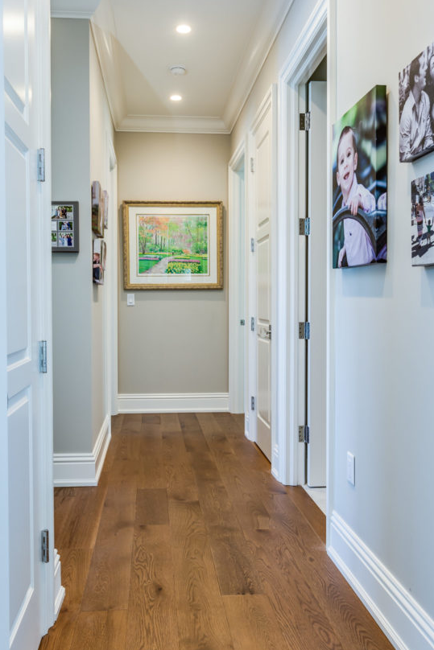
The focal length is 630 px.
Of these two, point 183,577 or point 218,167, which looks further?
point 218,167

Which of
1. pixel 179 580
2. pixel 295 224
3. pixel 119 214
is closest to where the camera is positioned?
pixel 179 580

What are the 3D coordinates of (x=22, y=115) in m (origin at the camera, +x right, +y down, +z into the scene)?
(-0.51, -0.54, 1.65)

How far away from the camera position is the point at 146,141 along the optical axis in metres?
5.92

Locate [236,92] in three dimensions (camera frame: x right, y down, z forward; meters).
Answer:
(0.15, -1.81, 5.00)

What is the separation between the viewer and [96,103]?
3894 millimetres

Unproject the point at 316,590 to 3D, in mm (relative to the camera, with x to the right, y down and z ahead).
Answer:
(357, 948, 2191)

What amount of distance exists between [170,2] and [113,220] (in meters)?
2.17

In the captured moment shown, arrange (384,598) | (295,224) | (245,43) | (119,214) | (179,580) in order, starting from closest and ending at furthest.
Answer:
1. (384,598)
2. (179,580)
3. (295,224)
4. (245,43)
5. (119,214)

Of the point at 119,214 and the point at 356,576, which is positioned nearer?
the point at 356,576

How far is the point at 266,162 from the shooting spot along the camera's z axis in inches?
159

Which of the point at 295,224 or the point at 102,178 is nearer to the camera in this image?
the point at 295,224

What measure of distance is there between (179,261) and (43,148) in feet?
13.5

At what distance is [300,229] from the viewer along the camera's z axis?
344cm

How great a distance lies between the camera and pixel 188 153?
5972 mm

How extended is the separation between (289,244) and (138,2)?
64.7 inches

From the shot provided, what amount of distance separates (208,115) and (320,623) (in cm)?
480

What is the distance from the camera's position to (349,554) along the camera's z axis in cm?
227

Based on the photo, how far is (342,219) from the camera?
7.78ft

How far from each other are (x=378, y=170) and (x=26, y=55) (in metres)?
1.09

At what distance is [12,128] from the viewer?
59.9 inches

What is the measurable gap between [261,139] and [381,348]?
2.61 m

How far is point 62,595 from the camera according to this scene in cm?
209
